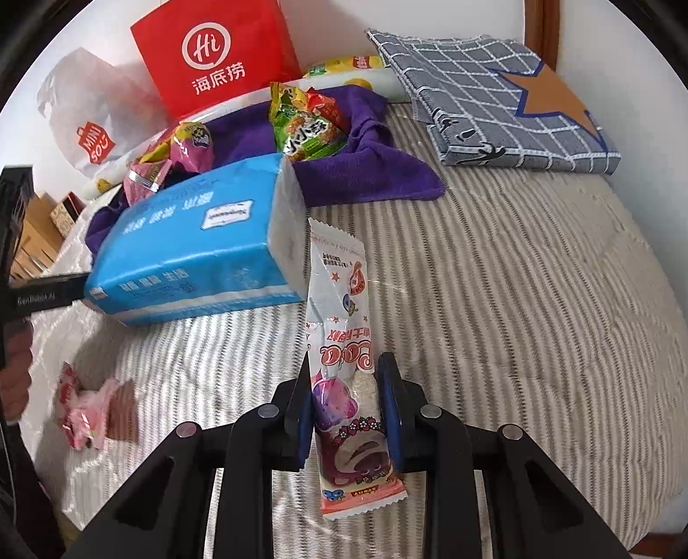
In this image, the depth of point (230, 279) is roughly 126 mm.
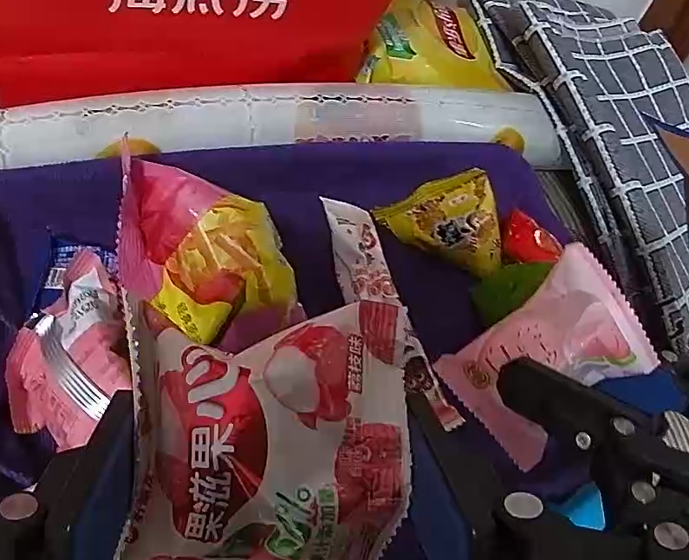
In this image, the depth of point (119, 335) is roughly 161 mm.
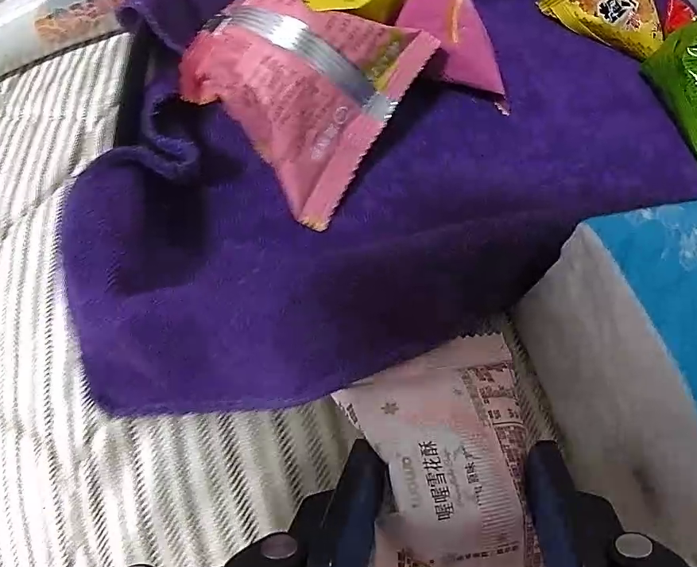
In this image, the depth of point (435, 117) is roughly 191 mm.
